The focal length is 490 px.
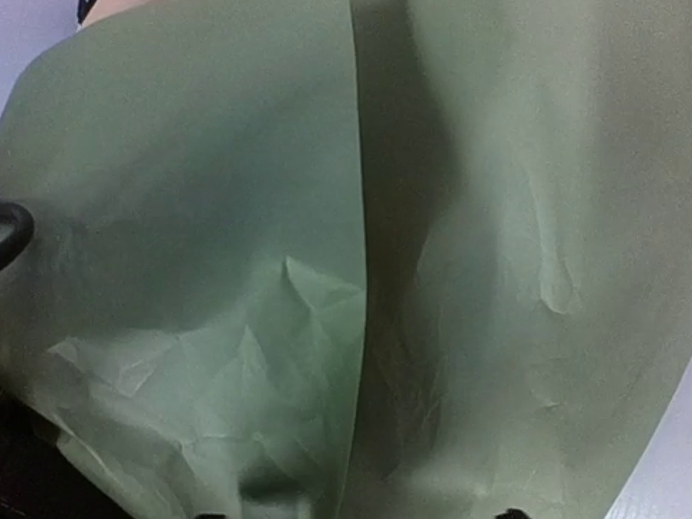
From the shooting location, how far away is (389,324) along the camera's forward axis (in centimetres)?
20.2

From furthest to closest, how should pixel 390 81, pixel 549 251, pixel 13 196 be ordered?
pixel 390 81
pixel 549 251
pixel 13 196

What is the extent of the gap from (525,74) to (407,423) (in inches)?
6.03

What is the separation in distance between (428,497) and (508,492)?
0.033 m

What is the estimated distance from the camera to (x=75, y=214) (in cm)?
13.0

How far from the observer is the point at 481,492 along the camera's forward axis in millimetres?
173

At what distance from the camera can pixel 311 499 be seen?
0.320 feet

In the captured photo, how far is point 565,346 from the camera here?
168 mm

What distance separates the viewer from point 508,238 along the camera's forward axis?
0.603 feet

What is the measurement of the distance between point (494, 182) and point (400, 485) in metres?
0.131

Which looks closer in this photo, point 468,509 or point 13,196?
point 13,196

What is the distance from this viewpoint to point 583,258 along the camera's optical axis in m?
0.169

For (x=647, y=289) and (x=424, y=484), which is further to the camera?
(x=424, y=484)

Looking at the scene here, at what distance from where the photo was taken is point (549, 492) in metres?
0.161

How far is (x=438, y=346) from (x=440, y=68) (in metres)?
0.120

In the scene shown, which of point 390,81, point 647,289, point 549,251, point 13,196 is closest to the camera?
point 13,196

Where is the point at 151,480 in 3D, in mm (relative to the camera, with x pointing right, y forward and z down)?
(-46, 99, 50)

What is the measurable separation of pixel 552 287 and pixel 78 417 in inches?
6.42

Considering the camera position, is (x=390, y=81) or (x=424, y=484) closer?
(x=424, y=484)

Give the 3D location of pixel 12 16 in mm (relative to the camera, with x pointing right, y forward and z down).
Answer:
(-435, 484, -325)

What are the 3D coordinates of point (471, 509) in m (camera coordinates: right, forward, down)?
(0.050, 0.173, 0.099)

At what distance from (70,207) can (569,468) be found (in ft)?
0.635

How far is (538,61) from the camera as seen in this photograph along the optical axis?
0.181m
